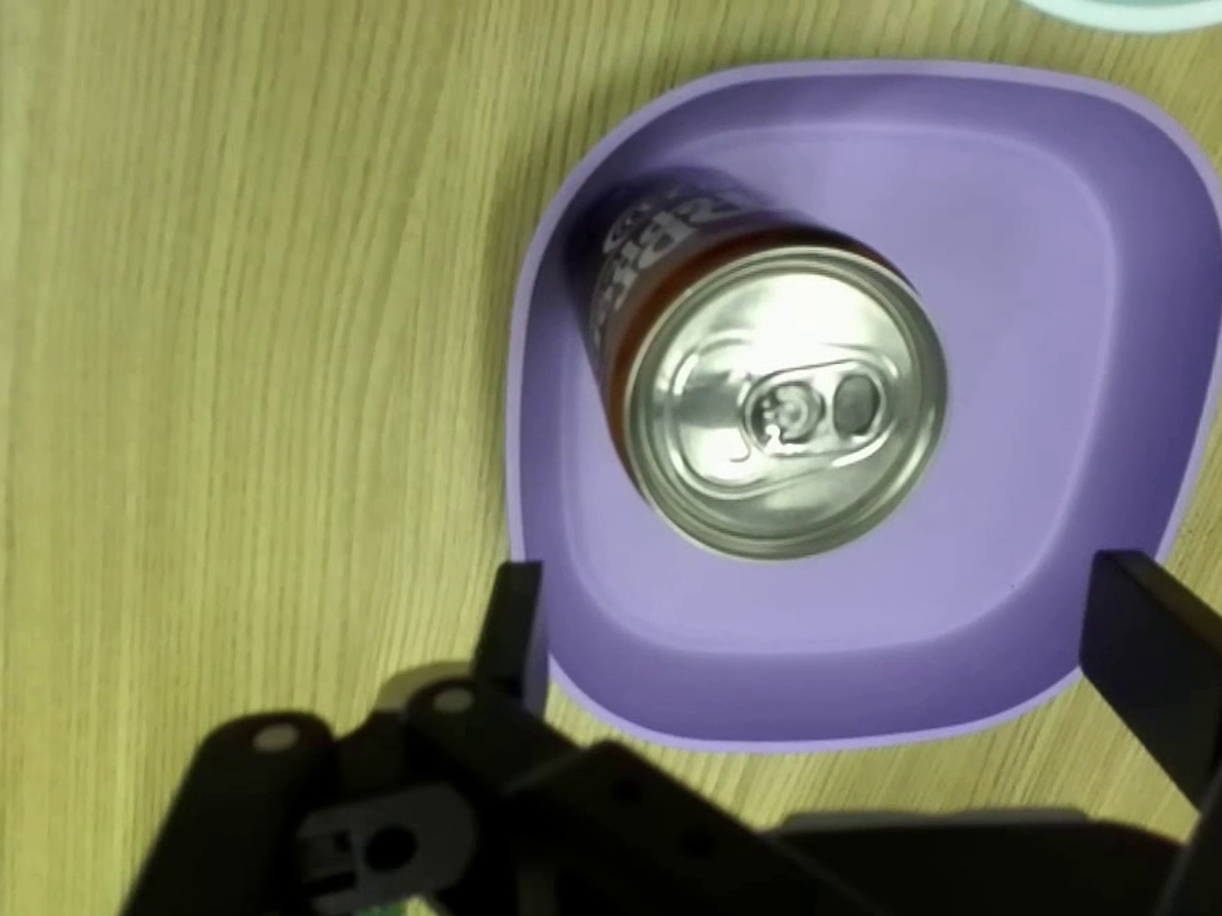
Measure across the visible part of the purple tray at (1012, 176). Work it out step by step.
Actual size ≈ 19.0 cm
Opposite edges: (871, 62), (871, 743)
Size in pixels = 743 - 62 = 681 px
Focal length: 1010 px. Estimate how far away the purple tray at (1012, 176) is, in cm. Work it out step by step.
Distance from the camera = focal length · actual size / size in pixels = 1010 · 19.0 / 681 = 28.2 cm
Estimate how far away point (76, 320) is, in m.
0.25
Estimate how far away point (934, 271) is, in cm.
26.9
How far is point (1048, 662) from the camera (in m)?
0.31
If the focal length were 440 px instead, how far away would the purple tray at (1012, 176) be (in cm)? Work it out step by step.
Distance from the camera = focal length · actual size / size in pixels = 440 · 19.0 / 681 = 12.3 cm
